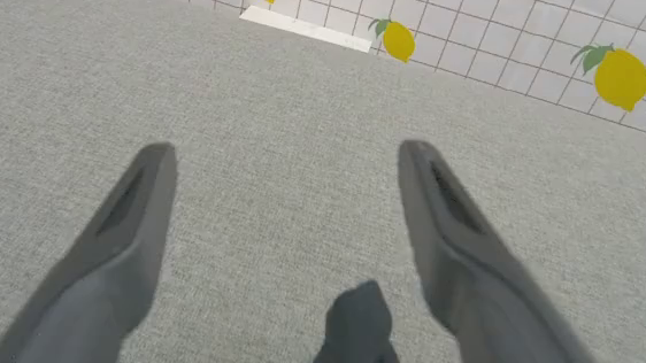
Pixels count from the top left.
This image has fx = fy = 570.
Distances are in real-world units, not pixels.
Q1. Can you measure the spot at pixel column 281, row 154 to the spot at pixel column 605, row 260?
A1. 6.5 in.

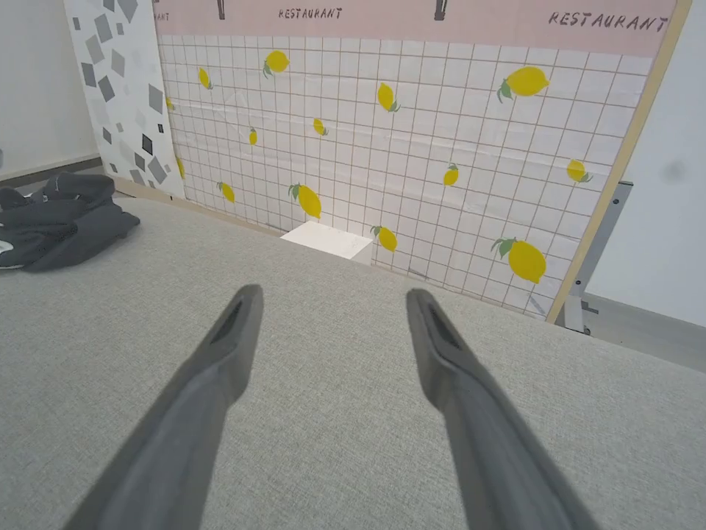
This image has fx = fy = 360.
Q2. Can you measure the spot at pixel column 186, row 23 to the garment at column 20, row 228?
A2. 34.1 in.

